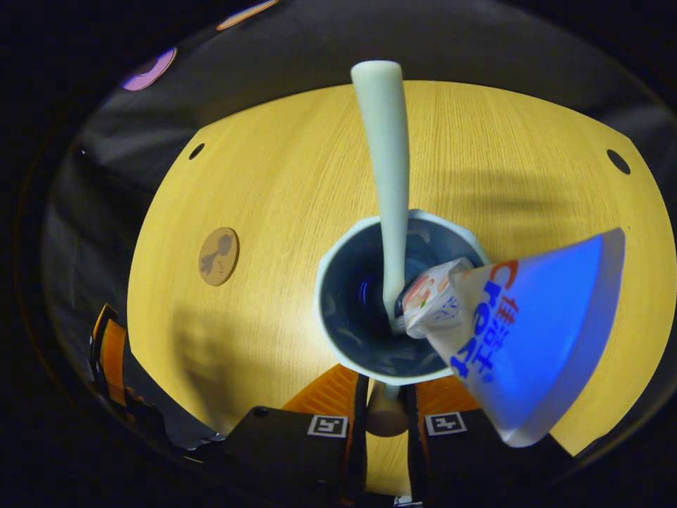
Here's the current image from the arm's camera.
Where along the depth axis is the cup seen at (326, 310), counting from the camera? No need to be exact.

10 centimeters.

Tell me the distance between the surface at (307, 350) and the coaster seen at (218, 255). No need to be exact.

17 centimeters.

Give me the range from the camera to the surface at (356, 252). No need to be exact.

11 centimeters.

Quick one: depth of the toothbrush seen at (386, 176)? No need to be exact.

6 centimeters.

